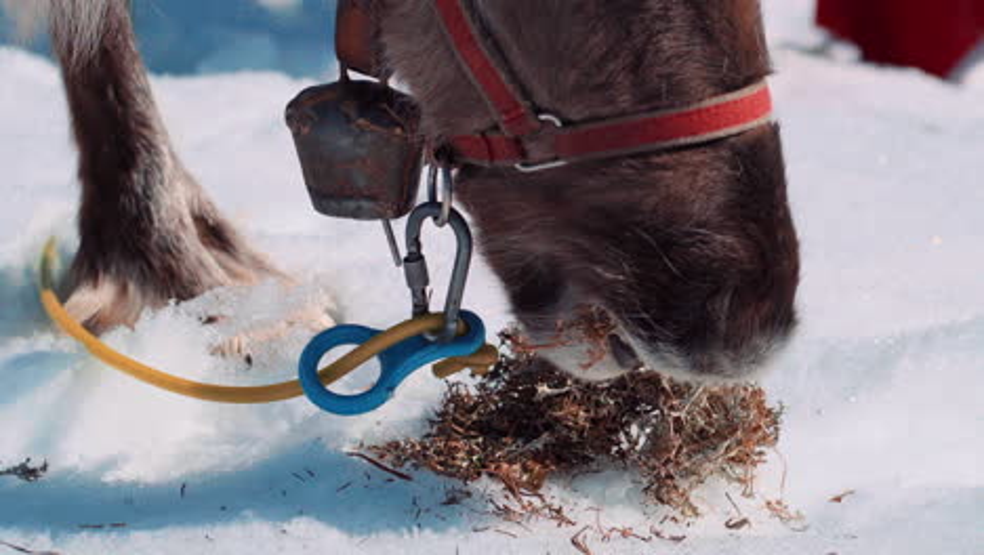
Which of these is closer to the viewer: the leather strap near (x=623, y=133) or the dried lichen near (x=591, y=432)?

The leather strap.

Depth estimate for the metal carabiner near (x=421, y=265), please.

About 1.094 meters.

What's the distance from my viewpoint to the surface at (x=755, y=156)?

About 1.028 meters.

